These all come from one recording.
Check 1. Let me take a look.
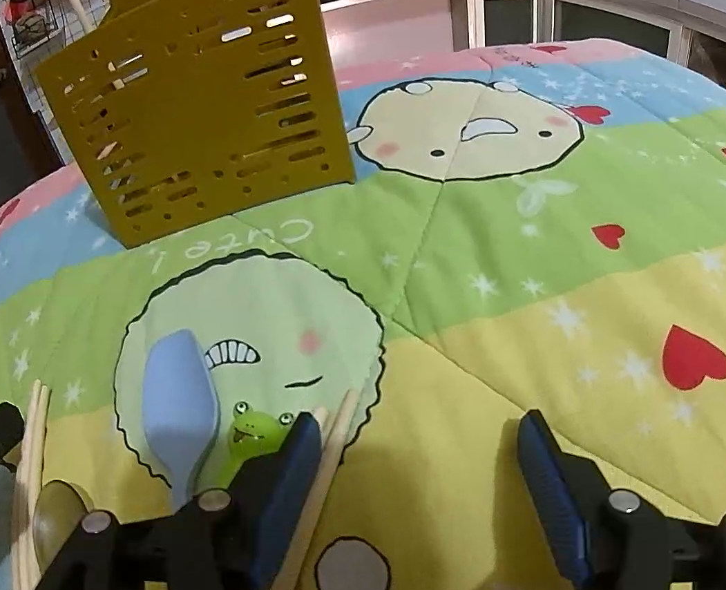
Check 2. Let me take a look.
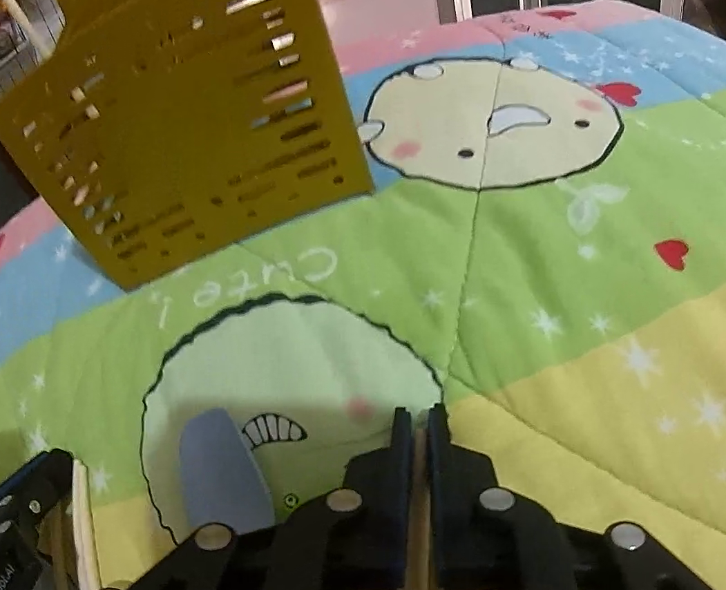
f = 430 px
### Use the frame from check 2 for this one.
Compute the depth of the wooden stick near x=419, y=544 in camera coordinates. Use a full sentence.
Judging by eye, the wooden stick near x=419, y=544 is 10.1 cm from the camera.

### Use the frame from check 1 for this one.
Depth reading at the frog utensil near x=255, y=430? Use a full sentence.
The estimated depth of the frog utensil near x=255, y=430 from the camera is 13.1 cm.

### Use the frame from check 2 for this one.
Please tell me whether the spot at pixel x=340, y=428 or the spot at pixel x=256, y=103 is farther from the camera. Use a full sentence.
Seen from the camera, of the spot at pixel x=340, y=428 and the spot at pixel x=256, y=103 the further one is the spot at pixel x=256, y=103.

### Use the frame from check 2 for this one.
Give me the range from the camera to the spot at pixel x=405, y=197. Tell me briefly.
The spot at pixel x=405, y=197 sits 18.9 cm from the camera.

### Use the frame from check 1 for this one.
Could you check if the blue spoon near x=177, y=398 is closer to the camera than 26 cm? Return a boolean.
true

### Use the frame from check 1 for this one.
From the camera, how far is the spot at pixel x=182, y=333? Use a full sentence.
From where the picture was taken, the spot at pixel x=182, y=333 is about 15.6 cm away.

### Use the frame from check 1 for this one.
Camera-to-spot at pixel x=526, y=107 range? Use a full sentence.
The estimated depth of the spot at pixel x=526, y=107 from the camera is 24.3 cm.

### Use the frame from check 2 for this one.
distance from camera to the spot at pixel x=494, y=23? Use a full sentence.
Judging by eye, the spot at pixel x=494, y=23 is 28.9 cm from the camera.

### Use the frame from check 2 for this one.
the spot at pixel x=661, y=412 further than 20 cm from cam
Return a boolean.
false

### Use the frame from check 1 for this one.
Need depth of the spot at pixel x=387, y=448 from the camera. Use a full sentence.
The spot at pixel x=387, y=448 lies at roughly 12.1 cm from the camera.

